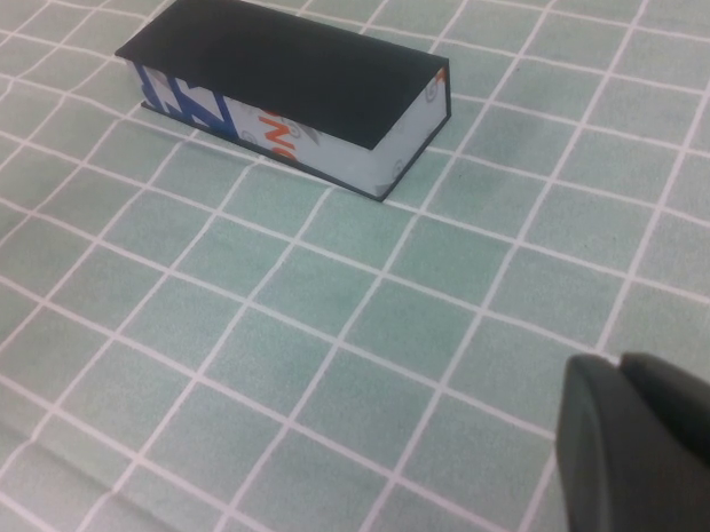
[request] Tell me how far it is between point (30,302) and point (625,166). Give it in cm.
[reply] around 30cm
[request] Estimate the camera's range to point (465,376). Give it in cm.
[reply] around 28cm
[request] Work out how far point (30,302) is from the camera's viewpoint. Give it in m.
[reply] around 0.35m
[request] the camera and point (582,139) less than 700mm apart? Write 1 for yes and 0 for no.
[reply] 1
